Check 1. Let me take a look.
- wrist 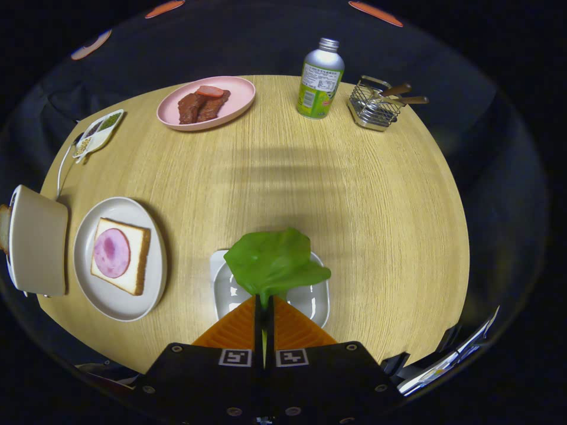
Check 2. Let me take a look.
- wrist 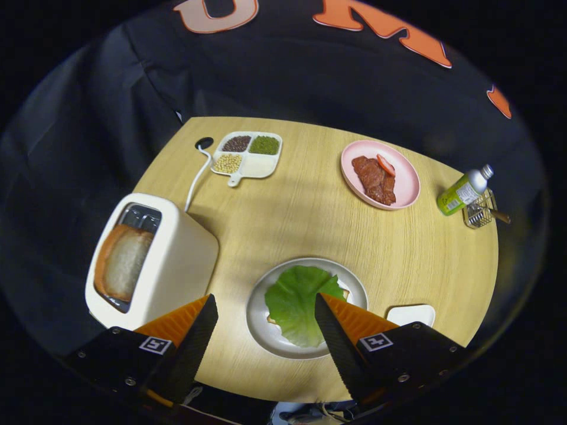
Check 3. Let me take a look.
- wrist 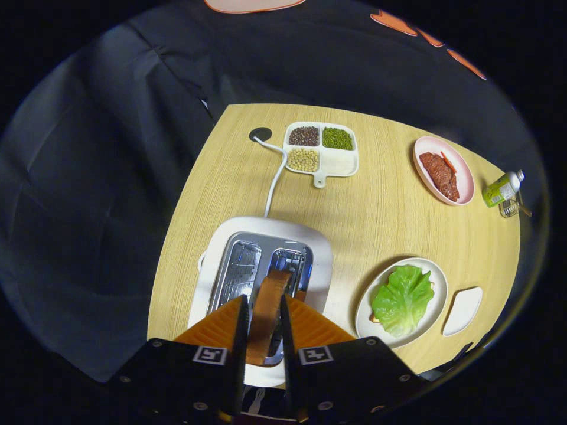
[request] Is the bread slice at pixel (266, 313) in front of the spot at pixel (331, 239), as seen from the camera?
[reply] Yes.
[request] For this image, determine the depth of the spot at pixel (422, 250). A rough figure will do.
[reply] The spot at pixel (422, 250) lies at roughly 302 millimetres from the camera.
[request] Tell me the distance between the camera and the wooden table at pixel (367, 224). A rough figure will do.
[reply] The camera depth at the wooden table at pixel (367, 224) is 335 millimetres.
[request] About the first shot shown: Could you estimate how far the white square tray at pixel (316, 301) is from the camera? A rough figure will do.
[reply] The white square tray at pixel (316, 301) lies at roughly 213 millimetres from the camera.
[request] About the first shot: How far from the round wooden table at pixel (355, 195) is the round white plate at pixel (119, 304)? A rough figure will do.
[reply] The straight-line distance between the round white plate at pixel (119, 304) and the round wooden table at pixel (355, 195) is 407 millimetres.
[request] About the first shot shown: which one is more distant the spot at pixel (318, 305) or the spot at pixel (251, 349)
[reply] For the spot at pixel (318, 305) versus the spot at pixel (251, 349), the deeper object is the spot at pixel (318, 305).
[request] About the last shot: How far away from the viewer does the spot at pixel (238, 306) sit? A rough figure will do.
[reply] The range from the camera to the spot at pixel (238, 306) is 119 millimetres.
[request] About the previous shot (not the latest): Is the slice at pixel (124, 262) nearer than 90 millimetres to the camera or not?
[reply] No.
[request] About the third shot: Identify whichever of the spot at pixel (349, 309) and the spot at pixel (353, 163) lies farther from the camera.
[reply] Looking at the spot at pixel (349, 309) and the spot at pixel (353, 163), the one further back is the spot at pixel (353, 163).
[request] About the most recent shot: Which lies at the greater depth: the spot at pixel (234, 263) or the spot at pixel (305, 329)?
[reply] Measured from the camera, the farther of the spot at pixel (234, 263) and the spot at pixel (305, 329) is the spot at pixel (234, 263).
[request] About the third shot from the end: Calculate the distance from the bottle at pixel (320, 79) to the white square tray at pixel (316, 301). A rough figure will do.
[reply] A straight line from the bottle at pixel (320, 79) to the white square tray at pixel (316, 301) would be 354 millimetres long.
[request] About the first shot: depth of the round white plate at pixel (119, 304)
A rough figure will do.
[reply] In camera coordinates, the round white plate at pixel (119, 304) has a depth of 177 millimetres.
